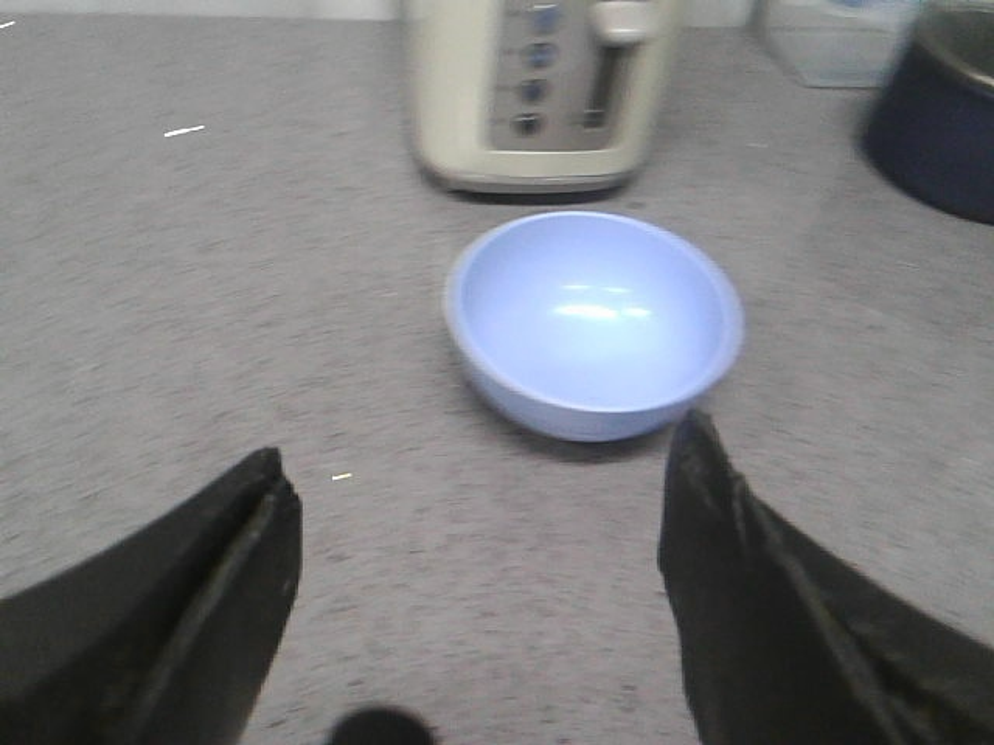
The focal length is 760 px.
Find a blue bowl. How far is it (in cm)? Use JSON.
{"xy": [590, 325], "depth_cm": 40.4}
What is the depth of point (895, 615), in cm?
7.5
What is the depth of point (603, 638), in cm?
30.1
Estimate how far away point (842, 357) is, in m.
0.416
